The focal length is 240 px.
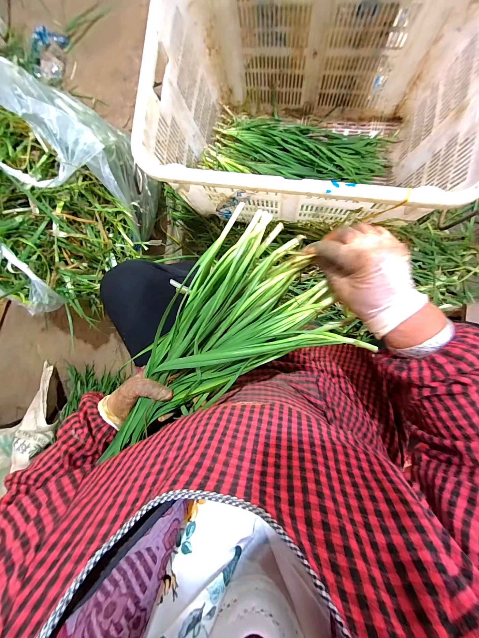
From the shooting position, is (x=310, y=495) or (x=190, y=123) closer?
(x=310, y=495)

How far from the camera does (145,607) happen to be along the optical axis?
138 millimetres

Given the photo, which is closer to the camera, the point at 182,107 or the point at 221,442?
the point at 221,442

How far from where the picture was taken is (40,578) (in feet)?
0.527

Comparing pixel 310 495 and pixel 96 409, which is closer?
pixel 310 495

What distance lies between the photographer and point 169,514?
0.167 metres

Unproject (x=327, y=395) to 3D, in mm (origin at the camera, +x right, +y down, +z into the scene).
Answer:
(134, 116, 360)

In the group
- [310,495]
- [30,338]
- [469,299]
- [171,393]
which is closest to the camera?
[310,495]

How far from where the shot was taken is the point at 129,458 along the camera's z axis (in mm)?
246

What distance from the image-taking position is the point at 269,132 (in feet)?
2.485

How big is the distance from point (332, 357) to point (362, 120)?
802mm

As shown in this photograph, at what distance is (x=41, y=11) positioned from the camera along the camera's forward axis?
925 mm

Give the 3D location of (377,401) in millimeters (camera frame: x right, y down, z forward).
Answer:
(236, 142, 405)

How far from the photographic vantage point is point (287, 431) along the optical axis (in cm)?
24.5

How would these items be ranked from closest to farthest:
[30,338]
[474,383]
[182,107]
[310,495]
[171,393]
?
1. [310,495]
2. [474,383]
3. [171,393]
4. [182,107]
5. [30,338]

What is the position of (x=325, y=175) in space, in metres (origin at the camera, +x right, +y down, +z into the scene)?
(0.275, -0.456, 0.750)

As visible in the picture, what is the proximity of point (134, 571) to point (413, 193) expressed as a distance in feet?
2.056

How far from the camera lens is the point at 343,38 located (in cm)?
59.0

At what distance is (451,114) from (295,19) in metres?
0.430

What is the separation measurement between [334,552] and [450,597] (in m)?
0.060

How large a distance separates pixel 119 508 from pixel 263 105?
107.4 cm

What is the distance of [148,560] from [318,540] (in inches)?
4.27

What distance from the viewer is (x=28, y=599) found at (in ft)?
0.497
